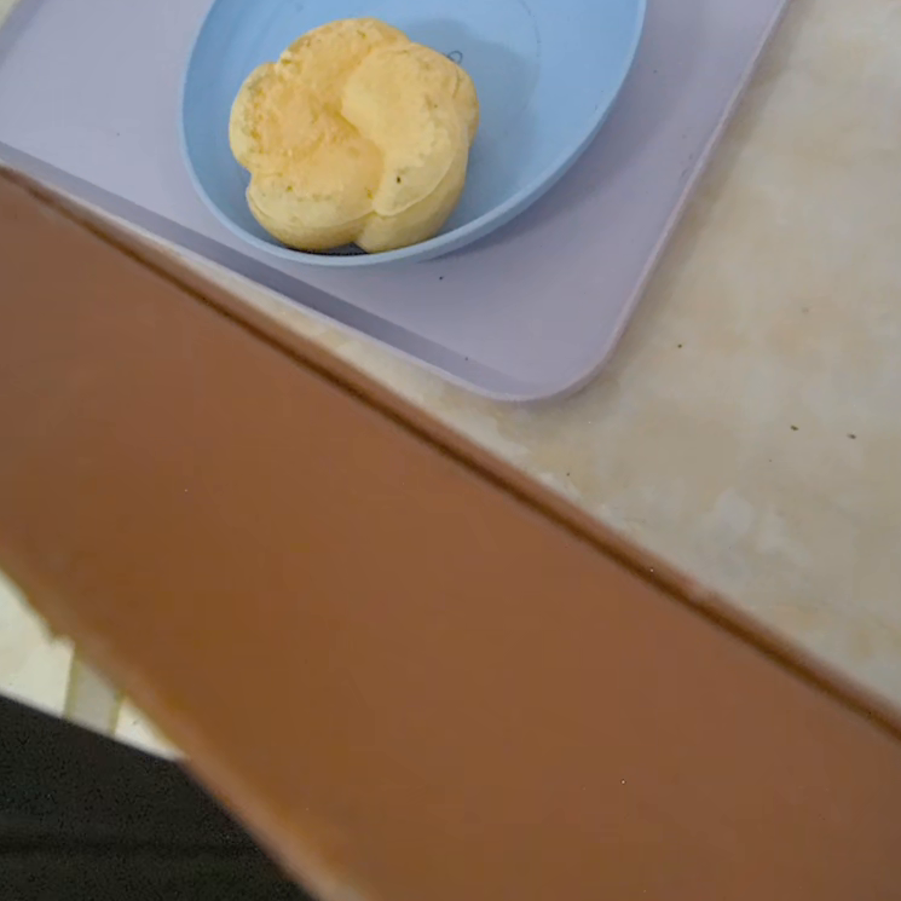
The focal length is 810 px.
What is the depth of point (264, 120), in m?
0.304
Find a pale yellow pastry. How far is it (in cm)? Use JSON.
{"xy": [353, 120], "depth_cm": 30.0}
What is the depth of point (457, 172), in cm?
28.5
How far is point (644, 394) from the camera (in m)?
0.272
